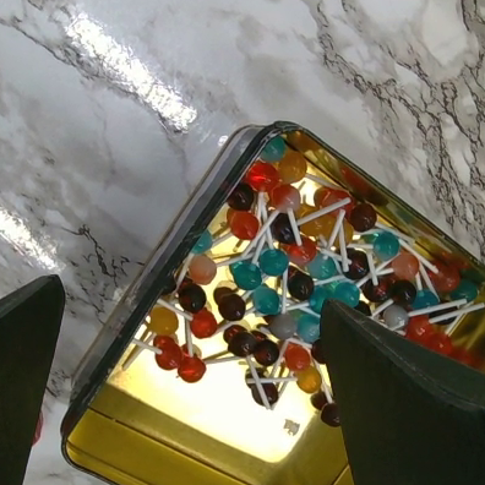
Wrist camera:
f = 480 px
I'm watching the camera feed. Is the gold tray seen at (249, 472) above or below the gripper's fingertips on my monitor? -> below
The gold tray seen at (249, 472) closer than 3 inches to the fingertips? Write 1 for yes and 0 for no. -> 0
